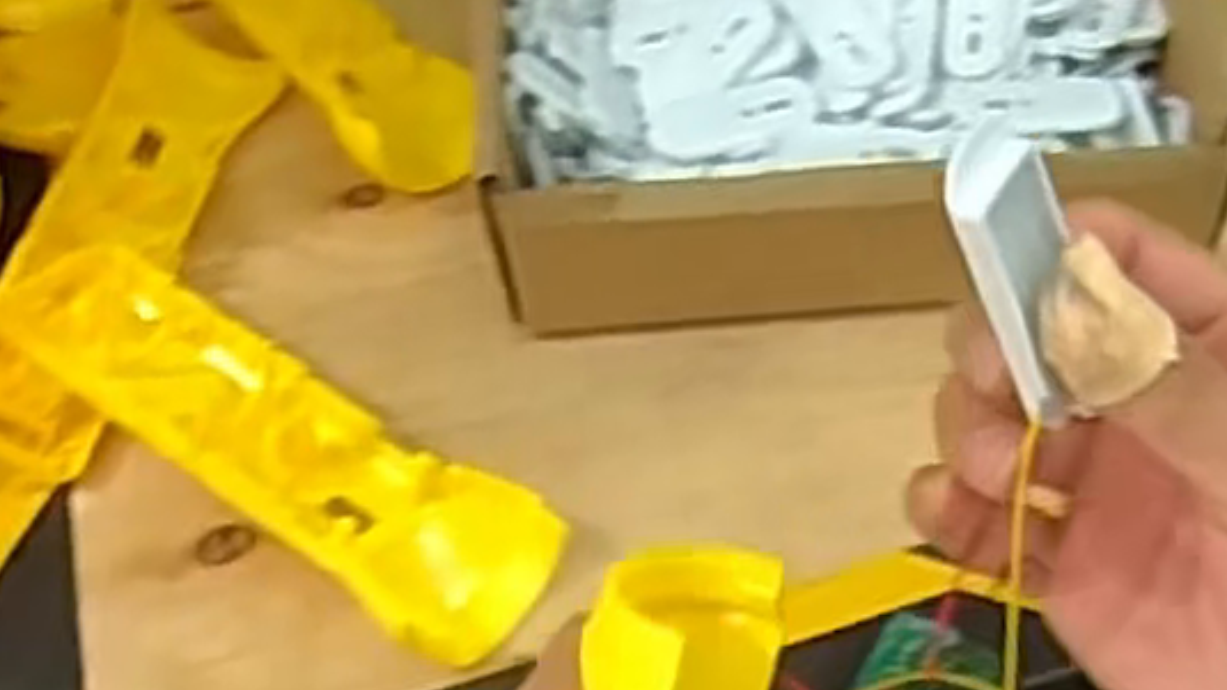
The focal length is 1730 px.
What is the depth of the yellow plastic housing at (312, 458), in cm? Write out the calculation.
Endpoints: (8, 293), (531, 608)
Real size ≈ 16.0 cm
Size in the image = sqrt((531 - 8)^2 + (608 - 293)^2) = 611 px
Distance = focal length * real size / size in the image = 1730 * 16.0 / 611 = 45.3 cm
